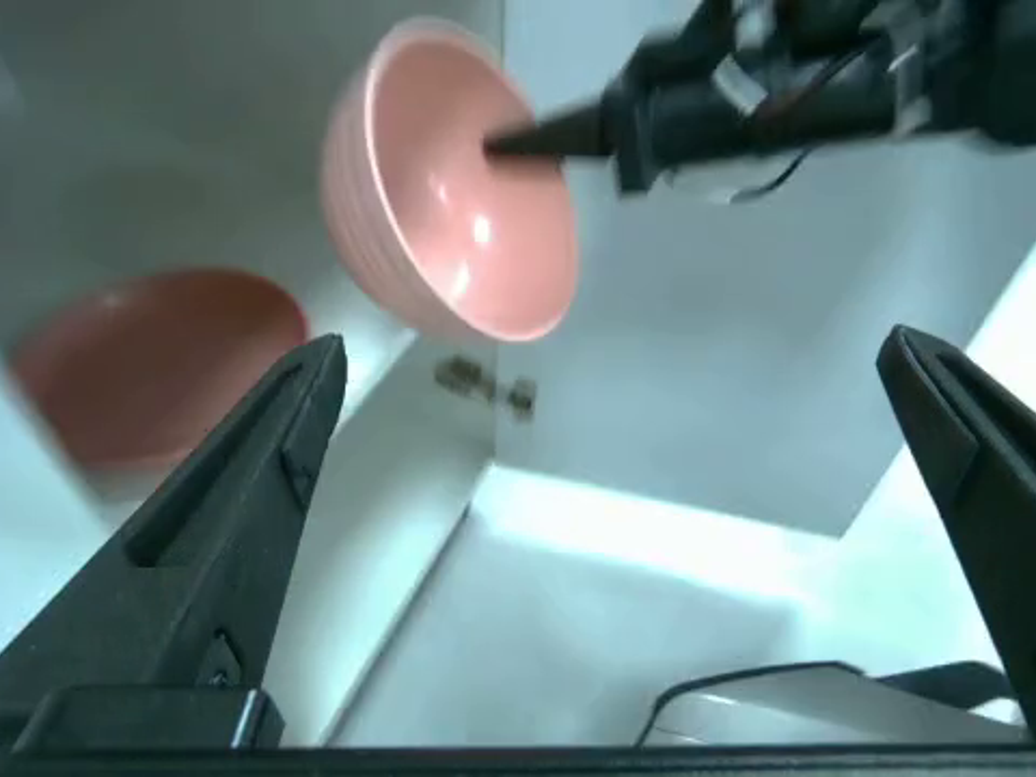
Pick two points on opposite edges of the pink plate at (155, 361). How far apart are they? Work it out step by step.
Real size ≈ 15.5 cm
Endpoints: (56, 431), (270, 282)
Size in pixels = √((270 − 56)² + (431 − 282)²) = 261 px
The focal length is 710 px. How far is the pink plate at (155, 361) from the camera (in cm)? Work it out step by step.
Depth = focal length × real size ÷ size in pixels = 710 × 15.5 ÷ 261 = 42.2 cm
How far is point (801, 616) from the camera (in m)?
0.825
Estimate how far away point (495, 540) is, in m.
0.856
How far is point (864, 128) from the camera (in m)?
0.321
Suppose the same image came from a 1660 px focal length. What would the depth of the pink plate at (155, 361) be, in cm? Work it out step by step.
Depth = focal length × real size ÷ size in pixels = 1660 × 15.5 ÷ 261 = 98.6 cm
